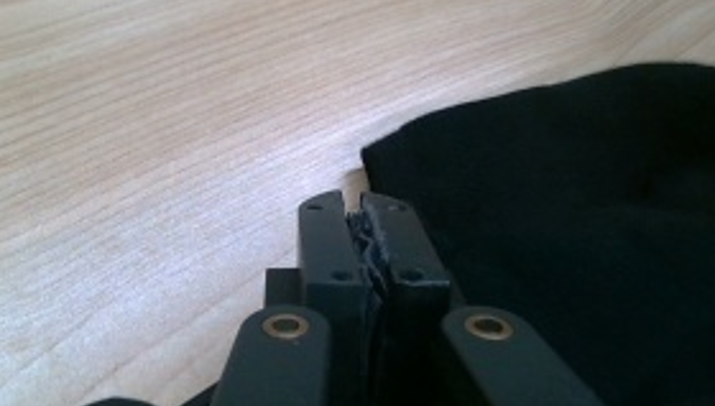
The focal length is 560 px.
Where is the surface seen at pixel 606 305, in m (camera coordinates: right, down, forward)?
(0.062, 0.026, 0.145)

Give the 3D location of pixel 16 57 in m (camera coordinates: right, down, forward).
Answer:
(-0.090, -0.039, 0.139)

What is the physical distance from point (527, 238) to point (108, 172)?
0.109 meters

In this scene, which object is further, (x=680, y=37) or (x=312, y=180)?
(x=680, y=37)

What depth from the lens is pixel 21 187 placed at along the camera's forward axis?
0.127 m

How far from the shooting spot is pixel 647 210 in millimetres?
157

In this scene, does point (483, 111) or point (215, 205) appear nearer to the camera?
point (215, 205)

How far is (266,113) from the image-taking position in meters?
0.155

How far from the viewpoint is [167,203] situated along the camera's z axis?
5.41 inches

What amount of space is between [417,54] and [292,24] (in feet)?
0.132

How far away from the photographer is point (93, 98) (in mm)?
142

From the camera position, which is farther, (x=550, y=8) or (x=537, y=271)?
(x=550, y=8)

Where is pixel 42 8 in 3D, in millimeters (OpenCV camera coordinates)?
(-87, -54, 146)

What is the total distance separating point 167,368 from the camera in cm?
12.3

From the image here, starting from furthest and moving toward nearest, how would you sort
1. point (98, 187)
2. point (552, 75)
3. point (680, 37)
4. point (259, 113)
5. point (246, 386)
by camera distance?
point (680, 37) > point (552, 75) > point (259, 113) > point (98, 187) > point (246, 386)

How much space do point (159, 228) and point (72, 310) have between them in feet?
0.092

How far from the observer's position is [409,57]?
178 mm

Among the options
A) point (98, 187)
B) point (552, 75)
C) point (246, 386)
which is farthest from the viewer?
point (552, 75)

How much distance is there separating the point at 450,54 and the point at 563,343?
9.4 cm

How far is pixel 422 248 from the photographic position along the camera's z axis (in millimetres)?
88

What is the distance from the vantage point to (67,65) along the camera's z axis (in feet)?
0.468

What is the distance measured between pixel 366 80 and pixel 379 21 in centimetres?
2.3

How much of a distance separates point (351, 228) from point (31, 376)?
79mm
